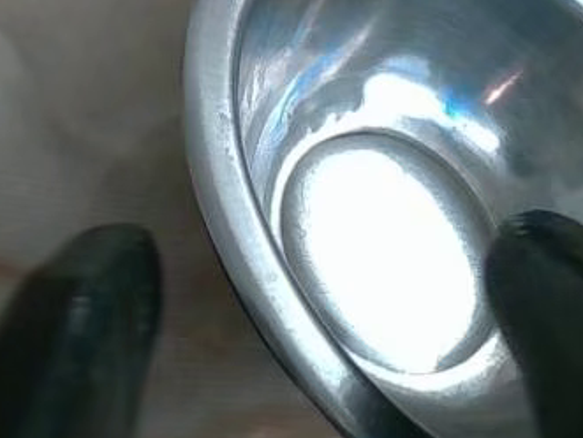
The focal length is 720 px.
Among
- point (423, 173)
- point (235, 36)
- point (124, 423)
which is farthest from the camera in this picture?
point (423, 173)

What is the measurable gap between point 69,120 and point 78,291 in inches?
2.69

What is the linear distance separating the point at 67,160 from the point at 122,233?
1.72 inches

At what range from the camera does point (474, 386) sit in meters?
0.14

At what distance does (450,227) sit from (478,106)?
3.0 cm

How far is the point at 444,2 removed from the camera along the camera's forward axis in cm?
15.5

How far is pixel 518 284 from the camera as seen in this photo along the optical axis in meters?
0.10

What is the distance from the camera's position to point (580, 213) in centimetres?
16.7

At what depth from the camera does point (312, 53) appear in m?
0.15

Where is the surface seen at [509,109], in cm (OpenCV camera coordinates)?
(5.1, -2.6, 16.8)

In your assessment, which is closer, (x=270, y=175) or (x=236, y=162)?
(x=236, y=162)

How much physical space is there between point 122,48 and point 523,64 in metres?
0.09

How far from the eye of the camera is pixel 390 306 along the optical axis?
152 millimetres

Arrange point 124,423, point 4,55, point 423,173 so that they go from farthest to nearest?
point 423,173 > point 4,55 > point 124,423

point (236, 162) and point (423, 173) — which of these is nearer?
point (236, 162)

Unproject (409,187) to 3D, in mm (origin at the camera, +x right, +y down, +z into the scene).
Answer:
(27, -7, 166)

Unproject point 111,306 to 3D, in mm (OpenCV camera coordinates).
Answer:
(-19, 10, 77)

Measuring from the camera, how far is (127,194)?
133mm

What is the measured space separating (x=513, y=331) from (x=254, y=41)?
0.223ft

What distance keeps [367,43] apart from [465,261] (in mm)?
54

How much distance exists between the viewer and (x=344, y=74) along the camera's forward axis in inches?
6.18

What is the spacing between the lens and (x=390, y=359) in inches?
5.79
